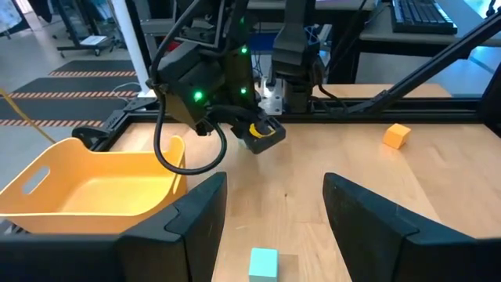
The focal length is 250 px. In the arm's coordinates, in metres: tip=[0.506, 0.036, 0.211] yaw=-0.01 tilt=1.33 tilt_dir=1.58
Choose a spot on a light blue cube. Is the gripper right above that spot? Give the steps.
Light blue cube: pixel (263, 267)
Spot straight below the gripper: below the image
Gap right in the image ≈ -0.010 m
Gap up in the image ≈ 0.068 m
Image right, in the arm's axes = (cos(yaw), sin(yaw)) = (cos(-0.01), sin(-0.01)) = (1.000, -0.010)
Image up, in the arm's axes = (-sin(yaw), cos(yaw)) = (0.010, 1.000)
Move = gap right × image right + gap up × image up = -0.010 × (1.000, -0.010) + 0.068 × (0.010, 1.000) = (-0.009, 0.068) m
Target = tip + move = (0.506, 0.036) + (-0.009, 0.068) = (0.497, 0.104) m
Distance to move = √((-0.009)² + 0.068²) = 0.069 m
Lined up (within 0.02 m)? 0.069 ≥ 0.02, so no
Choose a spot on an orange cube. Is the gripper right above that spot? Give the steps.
Orange cube: pixel (397, 132)
Spot straight below the gripper: below the image
Gap right in the image ≈ 0.226 m
Gap up in the image ≈ 0.288 m
Image right, in the arm's axes = (cos(yaw), sin(yaw)) = (cos(-0.01), sin(-0.01)) = (1.000, -0.010)
Image up, in the arm's axes = (-sin(yaw), cos(yaw)) = (0.010, 1.000)
Move = gap right × image right + gap up × image up = 0.226 × (1.000, -0.010) + 0.288 × (0.010, 1.000) = (0.229, 0.286) m
Target = tip + move = (0.506, 0.036) + (0.229, 0.286) = (0.735, 0.322) m
Distance to move = √(0.229² + 0.286²) = 0.366 m
Lined up (within 0.02 m)? 0.366 ≥ 0.02, so no
